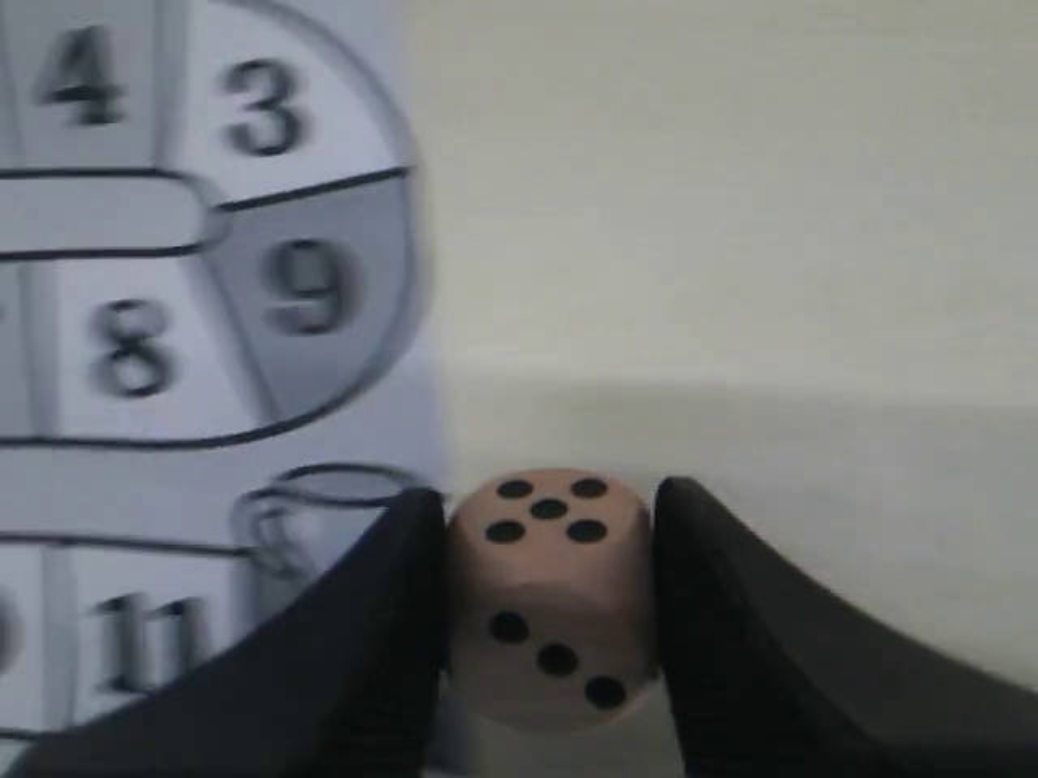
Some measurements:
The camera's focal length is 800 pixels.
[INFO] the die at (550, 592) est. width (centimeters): 2.8
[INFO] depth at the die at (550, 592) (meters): 0.106
